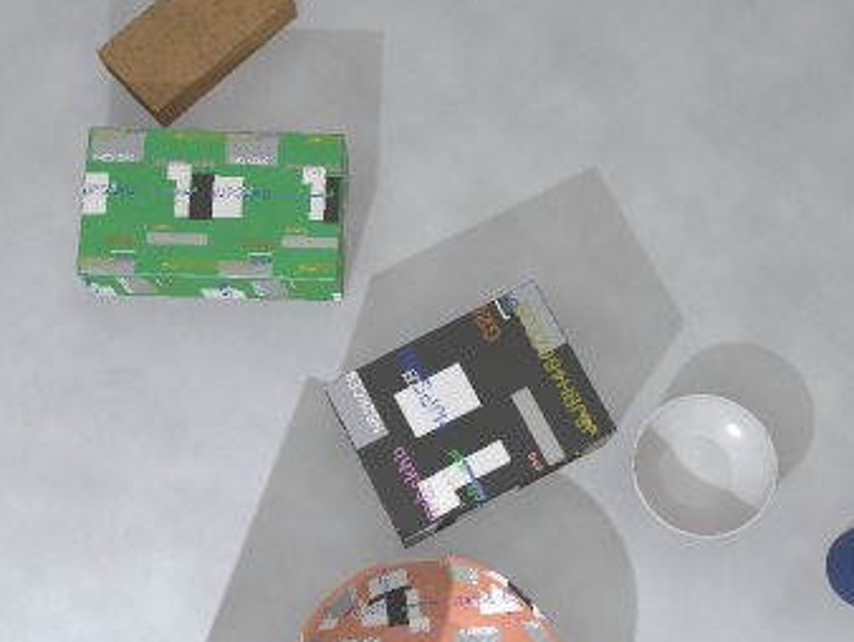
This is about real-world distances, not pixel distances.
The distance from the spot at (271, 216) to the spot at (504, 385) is 18.1 cm.
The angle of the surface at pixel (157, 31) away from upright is 90°.
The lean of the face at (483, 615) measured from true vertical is 48°.
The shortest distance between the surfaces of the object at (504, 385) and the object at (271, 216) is 5.8 cm.
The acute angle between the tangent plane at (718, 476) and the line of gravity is 89°.
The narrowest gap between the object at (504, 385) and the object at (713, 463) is 1.5 cm.
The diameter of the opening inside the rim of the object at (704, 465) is 8.7 cm.
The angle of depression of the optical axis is 74°.
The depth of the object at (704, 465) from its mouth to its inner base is 2.5 cm.
